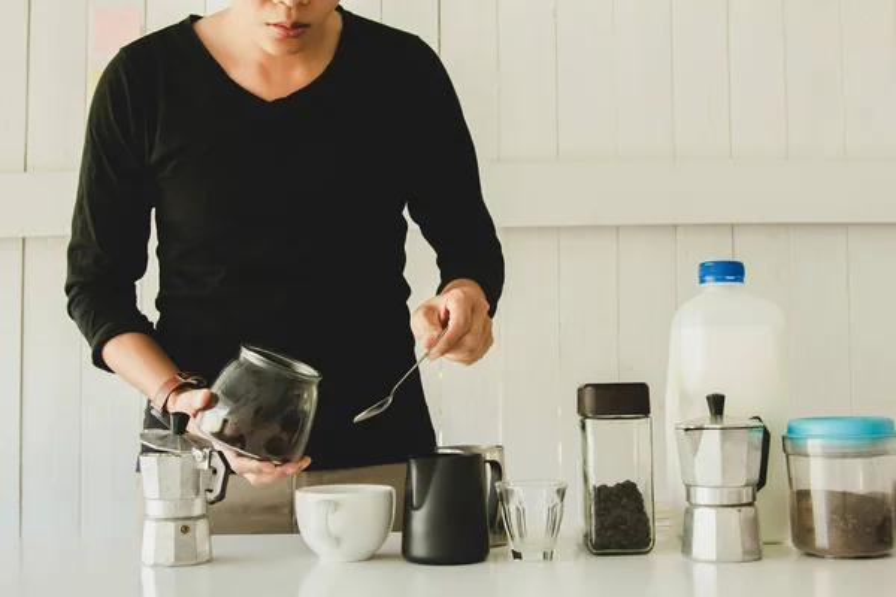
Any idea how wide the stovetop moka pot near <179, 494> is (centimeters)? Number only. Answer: 7.4
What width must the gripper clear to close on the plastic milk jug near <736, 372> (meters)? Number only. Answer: 0.114
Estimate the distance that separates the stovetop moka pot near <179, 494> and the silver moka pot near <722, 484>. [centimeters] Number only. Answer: 49.4
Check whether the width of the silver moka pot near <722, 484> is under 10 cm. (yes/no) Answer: yes
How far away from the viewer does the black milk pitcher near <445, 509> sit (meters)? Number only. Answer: 1.438
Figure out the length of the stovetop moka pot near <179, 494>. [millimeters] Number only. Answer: 140
